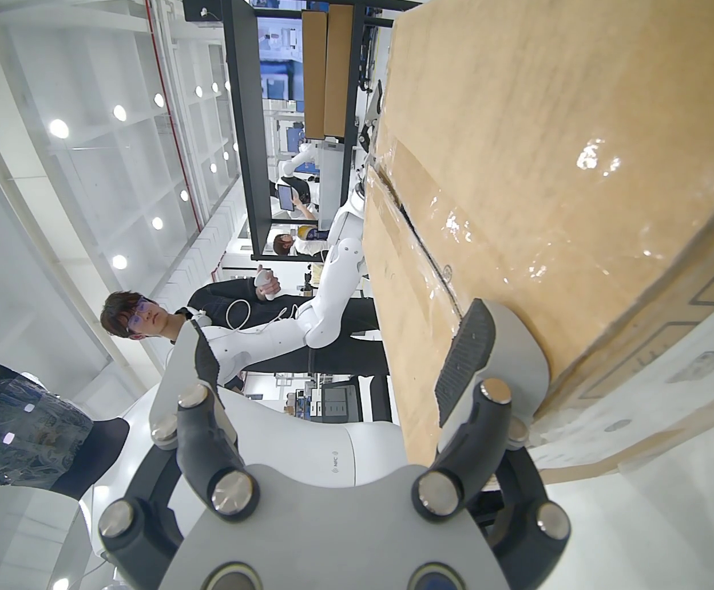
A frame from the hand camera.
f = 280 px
Between point 134,419 and point 205,372, the nearer to the camera turns out to be point 205,372.
The range offset of point 74,63 beyond point 617,345 is 299.8 cm.
Between point 133,8 and point 423,138, the more distant from the lens is point 133,8.
Point 448,251 is at a depth of 14.1 cm.
The segment joining point 74,63 and point 133,8 has a length of 152.8 cm.
The estimated distance from point 423,138 to point 448,251 is 8.0 cm.
